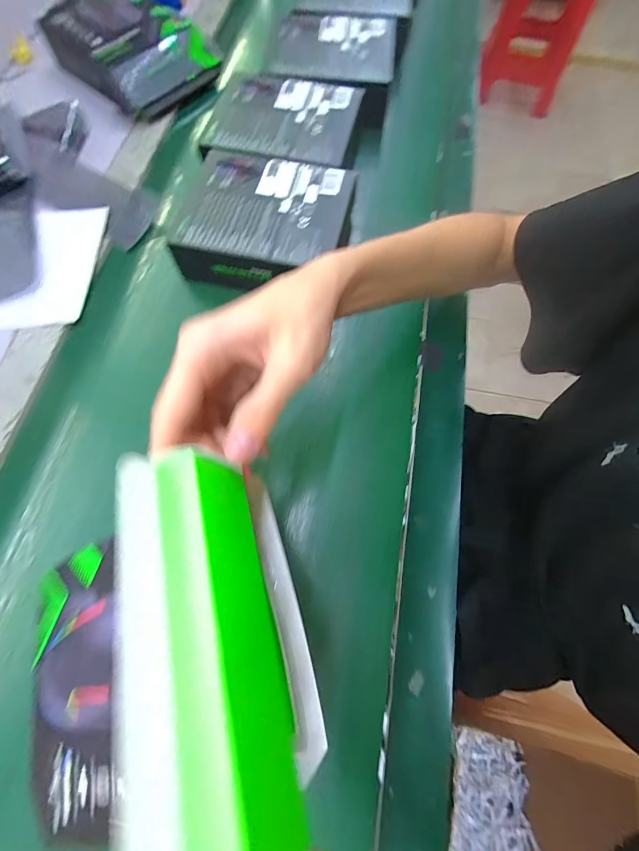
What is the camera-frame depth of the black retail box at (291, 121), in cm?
47.3
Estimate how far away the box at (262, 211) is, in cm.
40.9
